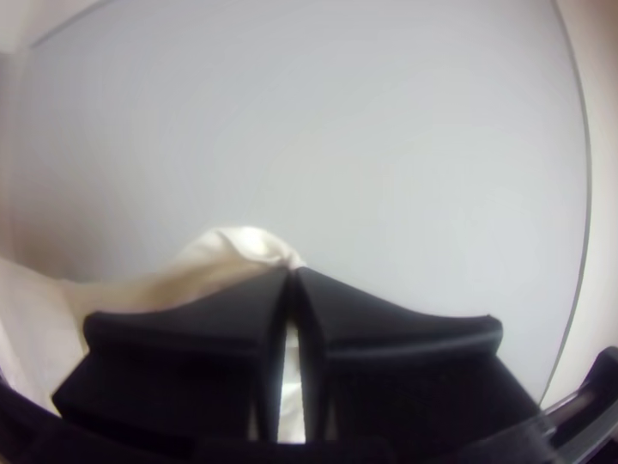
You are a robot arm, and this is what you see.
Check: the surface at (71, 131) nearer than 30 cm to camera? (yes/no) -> No.
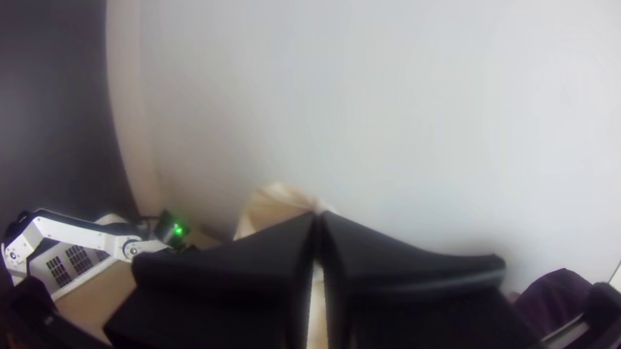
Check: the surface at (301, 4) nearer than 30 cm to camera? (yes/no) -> No.
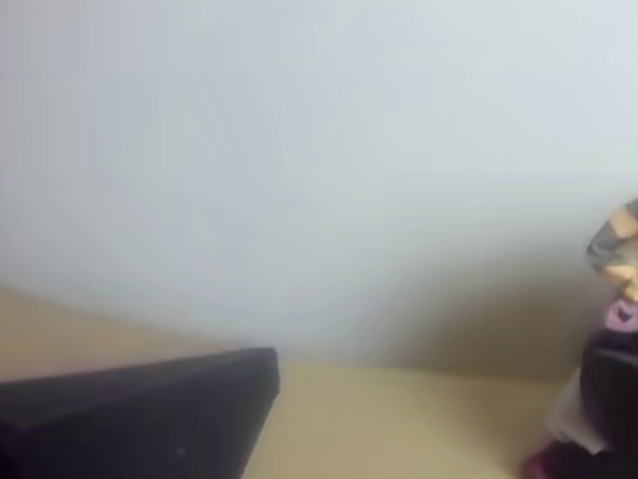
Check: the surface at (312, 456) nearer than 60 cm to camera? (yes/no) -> Yes.
